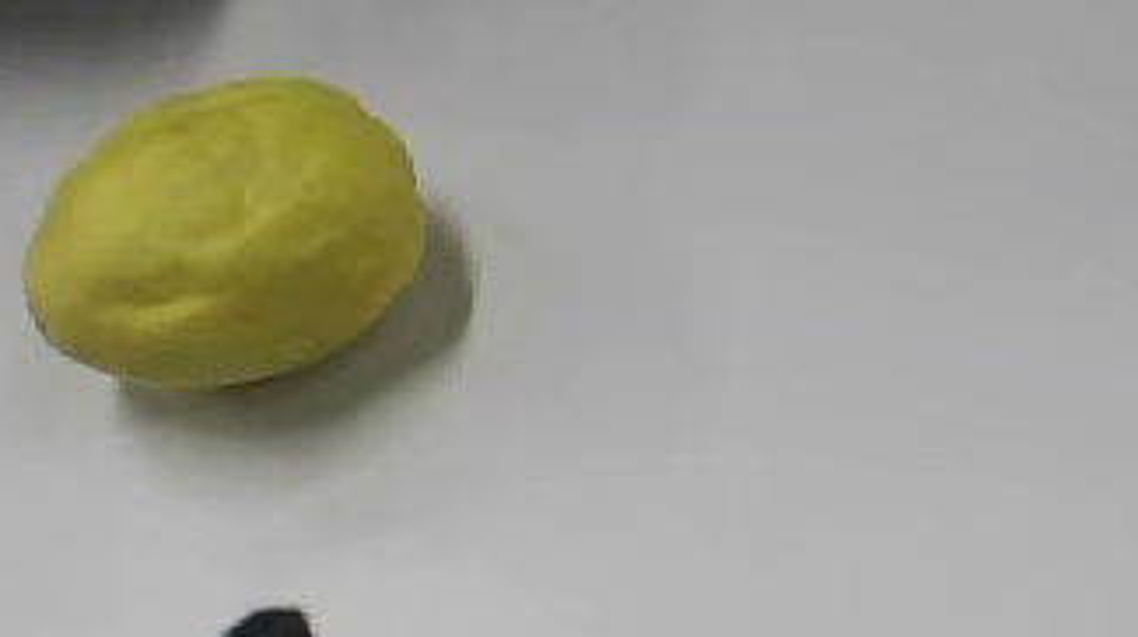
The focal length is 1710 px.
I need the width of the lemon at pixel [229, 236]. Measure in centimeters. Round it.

Somewhere near 8 cm.

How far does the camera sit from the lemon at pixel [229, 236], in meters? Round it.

0.34 m from the camera.

